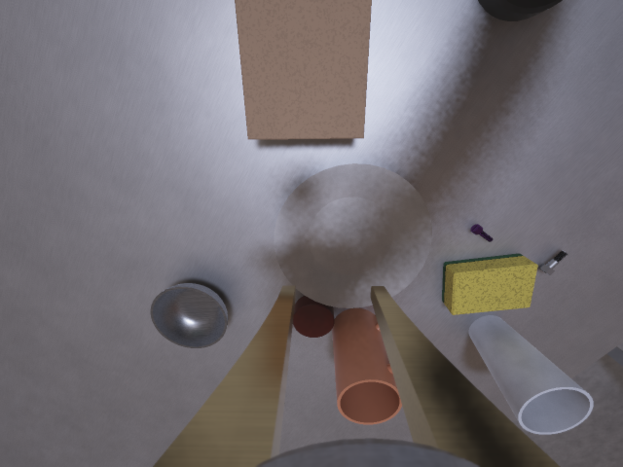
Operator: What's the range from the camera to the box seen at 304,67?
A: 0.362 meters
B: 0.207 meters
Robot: B
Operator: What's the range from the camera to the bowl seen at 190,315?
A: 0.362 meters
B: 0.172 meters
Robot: A
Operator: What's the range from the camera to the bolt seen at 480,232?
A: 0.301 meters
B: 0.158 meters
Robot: A
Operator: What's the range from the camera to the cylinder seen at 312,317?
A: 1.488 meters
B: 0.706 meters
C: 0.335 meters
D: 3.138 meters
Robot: C
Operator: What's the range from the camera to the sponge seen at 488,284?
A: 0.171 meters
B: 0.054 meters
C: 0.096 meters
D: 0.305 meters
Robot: D
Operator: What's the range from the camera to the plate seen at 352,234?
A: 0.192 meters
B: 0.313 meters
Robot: B
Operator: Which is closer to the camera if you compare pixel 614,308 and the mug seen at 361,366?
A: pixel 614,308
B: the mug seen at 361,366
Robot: B
